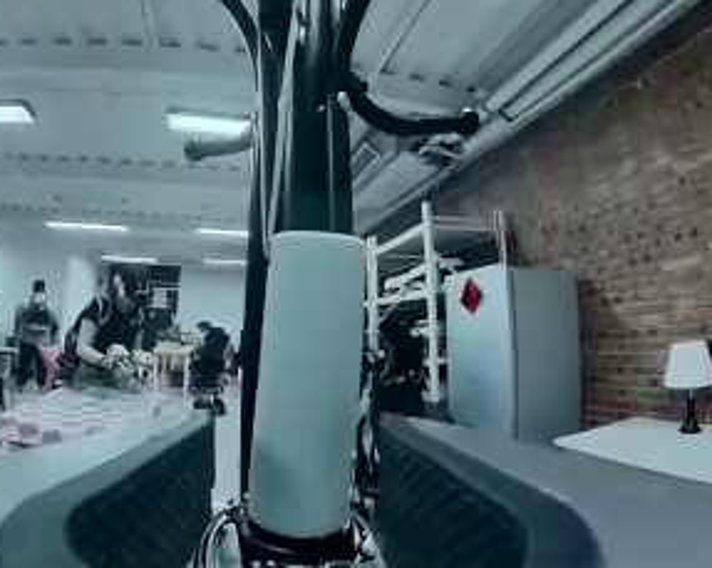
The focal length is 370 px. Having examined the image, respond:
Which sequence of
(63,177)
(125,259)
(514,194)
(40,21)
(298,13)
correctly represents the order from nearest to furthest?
(298,13)
(40,21)
(514,194)
(63,177)
(125,259)

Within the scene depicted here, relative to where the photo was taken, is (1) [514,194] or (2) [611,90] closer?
(2) [611,90]

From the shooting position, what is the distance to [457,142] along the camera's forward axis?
268.6 cm

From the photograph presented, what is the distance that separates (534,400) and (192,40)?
2.804 meters

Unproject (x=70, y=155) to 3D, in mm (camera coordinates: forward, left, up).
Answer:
(2996, 2906, 1272)

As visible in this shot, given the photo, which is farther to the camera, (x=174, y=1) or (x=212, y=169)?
(x=212, y=169)

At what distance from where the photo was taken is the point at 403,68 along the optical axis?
7.643 feet

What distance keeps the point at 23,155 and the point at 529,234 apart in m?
4.747

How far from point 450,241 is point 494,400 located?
1.212 meters

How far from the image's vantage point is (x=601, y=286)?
6.365 feet

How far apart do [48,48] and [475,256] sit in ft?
11.075

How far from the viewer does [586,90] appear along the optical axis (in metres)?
1.918

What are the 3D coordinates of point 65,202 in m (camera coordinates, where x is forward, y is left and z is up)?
(3.315, 3.198, 0.838)

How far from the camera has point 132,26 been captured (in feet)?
5.379

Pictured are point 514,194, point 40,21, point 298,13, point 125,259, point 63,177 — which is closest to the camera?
point 298,13

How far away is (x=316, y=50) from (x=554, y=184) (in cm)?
246.2

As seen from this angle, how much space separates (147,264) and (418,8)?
363.9 centimetres

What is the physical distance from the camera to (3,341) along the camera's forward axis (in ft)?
11.437

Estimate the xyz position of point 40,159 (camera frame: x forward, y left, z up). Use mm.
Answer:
(2959, 3312, 1244)

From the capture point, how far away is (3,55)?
1499mm

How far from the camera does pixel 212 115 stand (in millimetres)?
2146

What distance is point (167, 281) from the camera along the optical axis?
383.1cm

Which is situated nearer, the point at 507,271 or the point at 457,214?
the point at 507,271
